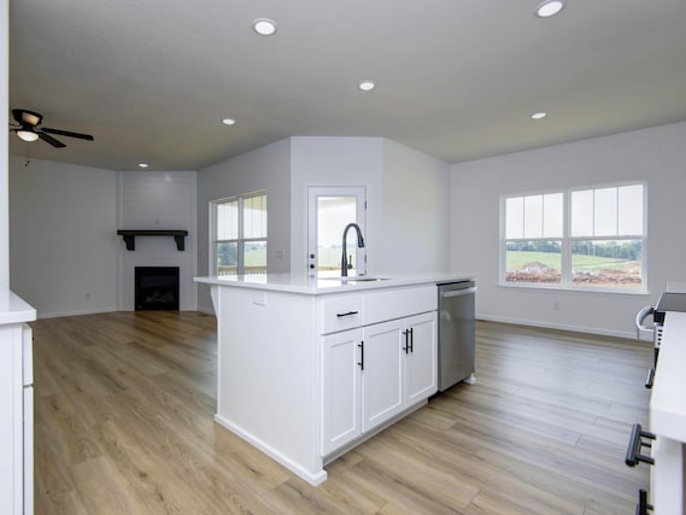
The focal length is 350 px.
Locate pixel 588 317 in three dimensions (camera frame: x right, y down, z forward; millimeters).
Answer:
(3378, 831, 5043)

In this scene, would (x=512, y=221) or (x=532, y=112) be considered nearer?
(x=532, y=112)

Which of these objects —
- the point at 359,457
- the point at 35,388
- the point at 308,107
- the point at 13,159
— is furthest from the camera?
the point at 13,159

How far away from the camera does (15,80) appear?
9.94ft

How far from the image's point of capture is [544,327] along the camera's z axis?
211 inches

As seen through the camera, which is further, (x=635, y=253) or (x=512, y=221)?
(x=512, y=221)

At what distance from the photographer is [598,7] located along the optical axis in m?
2.33

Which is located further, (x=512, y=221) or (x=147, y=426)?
(x=512, y=221)

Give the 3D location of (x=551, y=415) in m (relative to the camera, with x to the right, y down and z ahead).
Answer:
(1.42, 1.08, 2.50)

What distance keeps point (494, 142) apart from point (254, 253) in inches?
156

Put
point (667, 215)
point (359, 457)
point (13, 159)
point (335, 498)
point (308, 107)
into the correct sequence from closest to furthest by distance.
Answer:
point (335, 498) < point (359, 457) < point (308, 107) < point (667, 215) < point (13, 159)

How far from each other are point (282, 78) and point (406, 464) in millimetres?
3130

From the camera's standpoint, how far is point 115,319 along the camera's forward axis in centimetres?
578

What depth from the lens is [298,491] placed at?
1650mm

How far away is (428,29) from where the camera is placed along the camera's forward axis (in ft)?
8.25

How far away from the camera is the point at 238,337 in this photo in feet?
6.99

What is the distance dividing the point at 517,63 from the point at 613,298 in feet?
11.7

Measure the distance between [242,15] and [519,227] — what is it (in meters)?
5.01

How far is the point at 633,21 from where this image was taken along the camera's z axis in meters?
2.47

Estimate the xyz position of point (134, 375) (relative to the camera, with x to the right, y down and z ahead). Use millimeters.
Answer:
(-1884, 1064, 3099)

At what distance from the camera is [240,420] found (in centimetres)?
213

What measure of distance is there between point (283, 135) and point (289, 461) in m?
3.98

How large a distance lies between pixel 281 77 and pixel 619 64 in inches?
112
